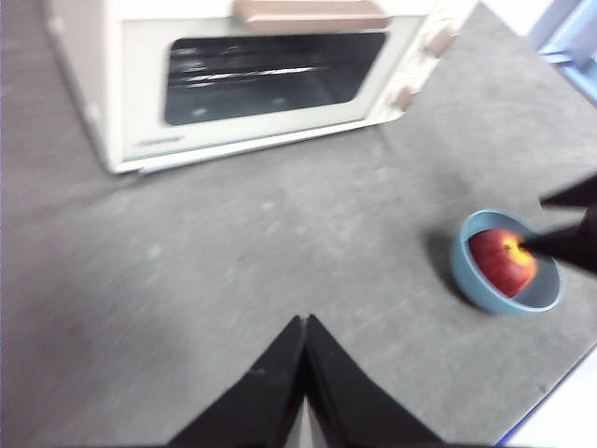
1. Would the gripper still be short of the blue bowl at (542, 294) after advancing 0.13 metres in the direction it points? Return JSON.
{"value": true}
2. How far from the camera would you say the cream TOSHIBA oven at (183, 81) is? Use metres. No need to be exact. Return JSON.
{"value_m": 0.34}
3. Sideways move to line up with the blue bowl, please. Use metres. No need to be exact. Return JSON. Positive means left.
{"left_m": -0.25}
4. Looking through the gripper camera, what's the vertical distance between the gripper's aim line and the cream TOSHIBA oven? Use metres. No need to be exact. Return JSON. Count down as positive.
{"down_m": -0.06}
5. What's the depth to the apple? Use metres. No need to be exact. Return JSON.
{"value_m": 0.43}
